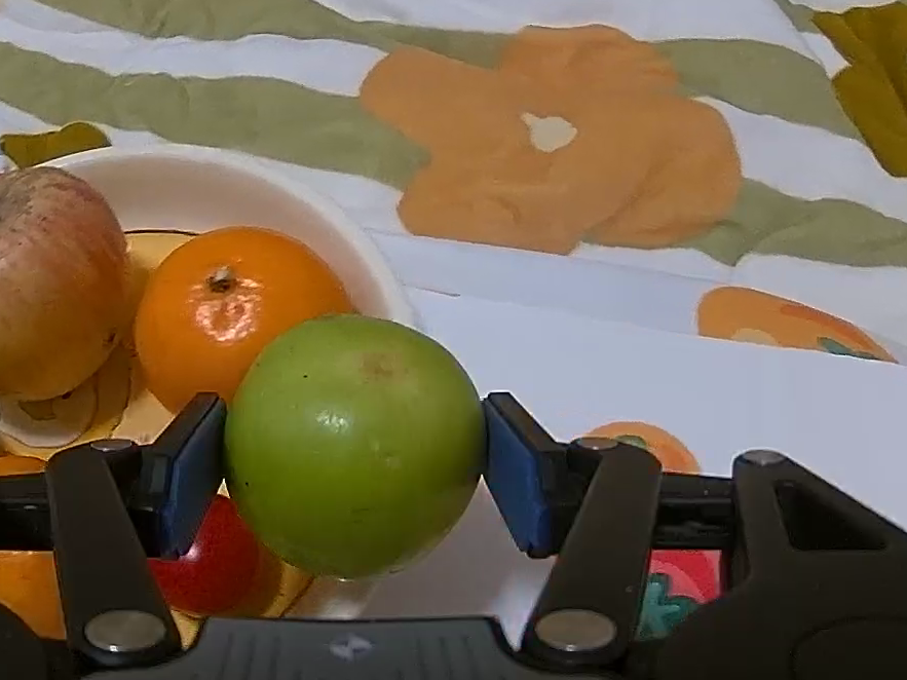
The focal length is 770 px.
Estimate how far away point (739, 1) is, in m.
0.564
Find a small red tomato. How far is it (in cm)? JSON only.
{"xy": [213, 575], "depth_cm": 17.2}
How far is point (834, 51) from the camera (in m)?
0.559
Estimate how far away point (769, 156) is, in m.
0.491
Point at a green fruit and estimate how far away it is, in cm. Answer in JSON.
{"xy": [355, 427], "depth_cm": 11.6}
